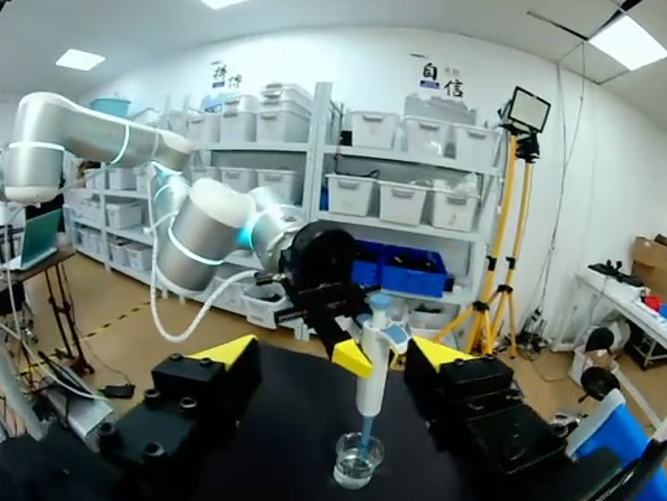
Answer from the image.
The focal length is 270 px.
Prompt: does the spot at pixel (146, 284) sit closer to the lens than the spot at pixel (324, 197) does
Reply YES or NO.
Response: NO.

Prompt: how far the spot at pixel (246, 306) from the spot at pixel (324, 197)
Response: 0.94 m.

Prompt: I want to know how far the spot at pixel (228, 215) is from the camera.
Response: 0.36 m.

